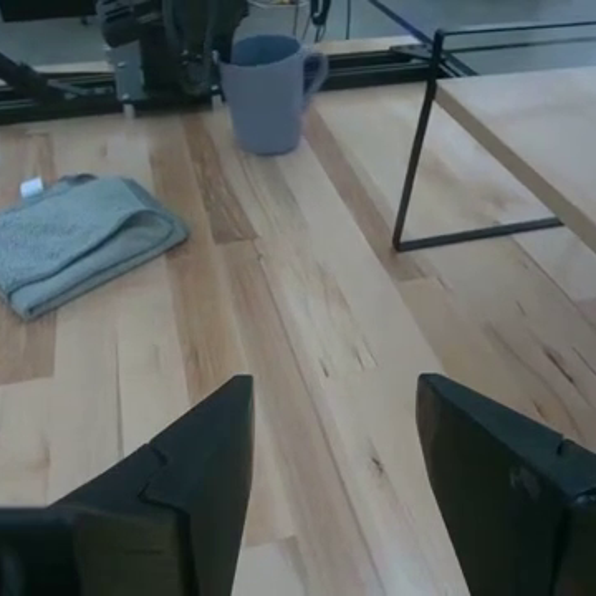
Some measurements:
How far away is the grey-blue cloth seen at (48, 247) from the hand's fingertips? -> approx. 400 millimeters
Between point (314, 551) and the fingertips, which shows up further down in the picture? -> point (314, 551)
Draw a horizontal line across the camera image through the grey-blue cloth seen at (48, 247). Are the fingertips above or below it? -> below
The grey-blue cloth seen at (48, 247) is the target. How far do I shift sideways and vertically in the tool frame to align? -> left by 206 millimeters, down by 60 millimeters
